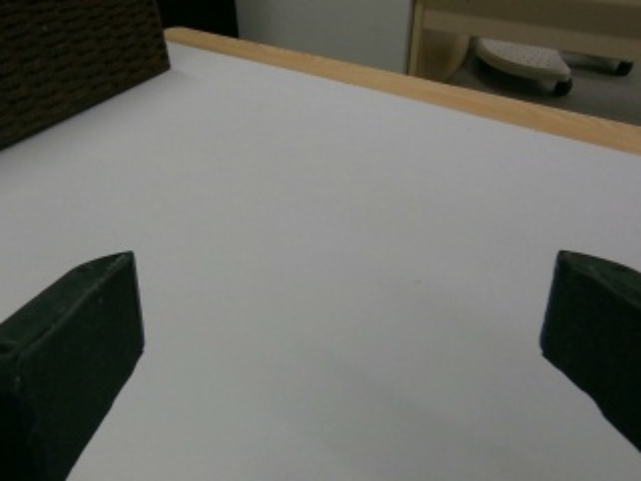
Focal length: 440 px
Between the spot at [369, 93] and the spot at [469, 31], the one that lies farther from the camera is the spot at [469, 31].
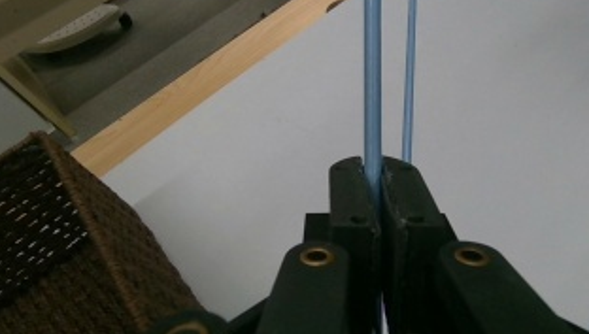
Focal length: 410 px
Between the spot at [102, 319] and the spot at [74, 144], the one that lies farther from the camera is the spot at [74, 144].
